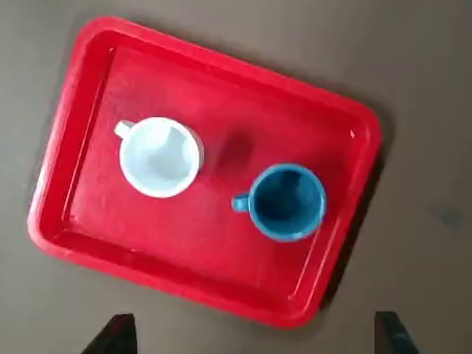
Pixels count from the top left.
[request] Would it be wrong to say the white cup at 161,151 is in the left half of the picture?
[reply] No.
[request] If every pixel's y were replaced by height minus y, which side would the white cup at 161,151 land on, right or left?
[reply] Left.
